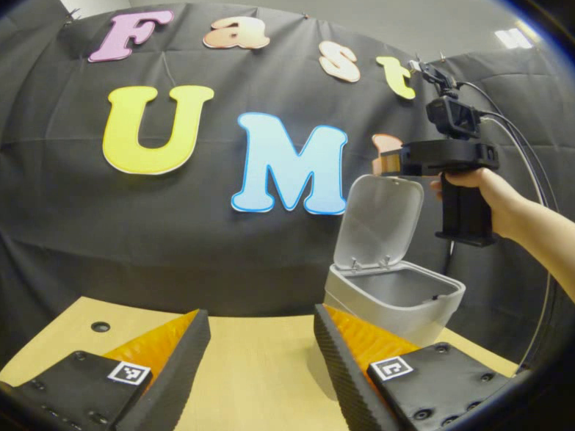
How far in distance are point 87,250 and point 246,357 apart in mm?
605

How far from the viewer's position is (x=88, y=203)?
534 millimetres

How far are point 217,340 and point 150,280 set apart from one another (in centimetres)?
29.4

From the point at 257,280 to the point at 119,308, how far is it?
0.482 meters

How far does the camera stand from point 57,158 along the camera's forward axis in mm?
476

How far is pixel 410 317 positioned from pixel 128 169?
0.781 metres

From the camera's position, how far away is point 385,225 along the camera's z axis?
1.548 feet

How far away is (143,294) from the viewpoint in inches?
23.95

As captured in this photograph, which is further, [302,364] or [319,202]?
[319,202]

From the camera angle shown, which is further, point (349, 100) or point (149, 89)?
point (349, 100)

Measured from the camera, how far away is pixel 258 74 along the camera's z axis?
0.693 meters

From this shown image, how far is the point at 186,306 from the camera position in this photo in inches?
25.82

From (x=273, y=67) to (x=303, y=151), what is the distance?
393 mm

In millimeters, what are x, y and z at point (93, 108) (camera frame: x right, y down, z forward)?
(-644, -420, 513)

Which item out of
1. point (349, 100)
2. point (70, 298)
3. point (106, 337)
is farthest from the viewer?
point (349, 100)

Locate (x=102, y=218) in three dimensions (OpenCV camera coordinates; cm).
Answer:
(-56.0, 1.5, 55.4)

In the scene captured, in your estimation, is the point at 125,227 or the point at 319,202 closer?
the point at 125,227

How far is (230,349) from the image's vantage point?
1.668ft

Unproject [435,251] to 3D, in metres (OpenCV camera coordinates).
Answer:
(0.757, 0.207, 1.007)

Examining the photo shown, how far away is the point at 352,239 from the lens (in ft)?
1.501

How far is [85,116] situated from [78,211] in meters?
0.380

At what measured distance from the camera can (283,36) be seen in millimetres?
727

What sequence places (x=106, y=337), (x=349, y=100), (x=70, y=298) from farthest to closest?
1. (x=349, y=100)
2. (x=70, y=298)
3. (x=106, y=337)
